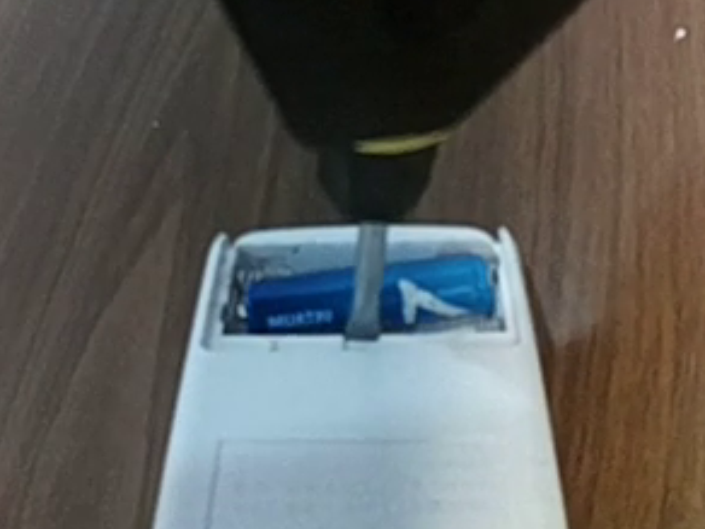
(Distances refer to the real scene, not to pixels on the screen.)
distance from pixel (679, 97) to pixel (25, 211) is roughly 6.6 in
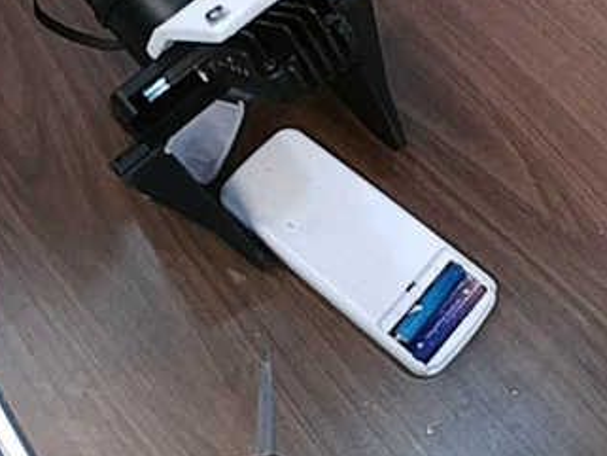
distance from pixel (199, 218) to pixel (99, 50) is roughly 6.2 in
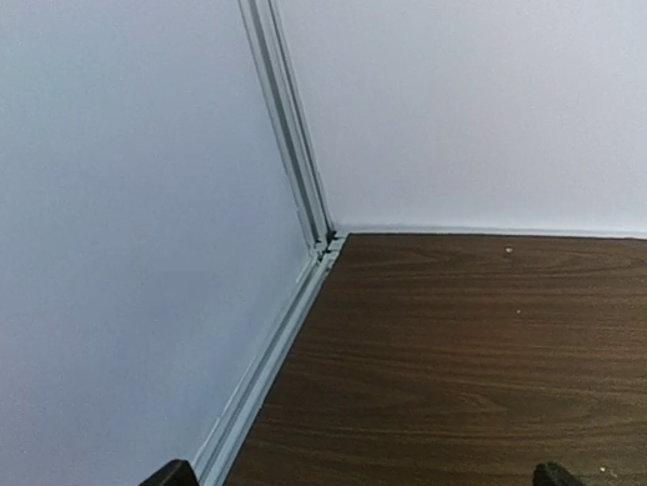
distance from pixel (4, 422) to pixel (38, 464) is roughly 1.4 in
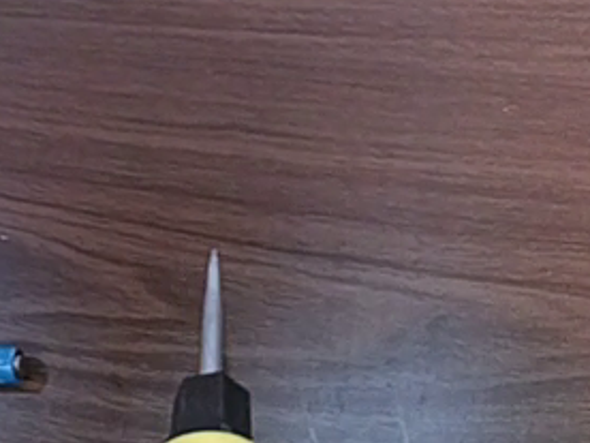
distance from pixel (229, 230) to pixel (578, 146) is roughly 4.3 in
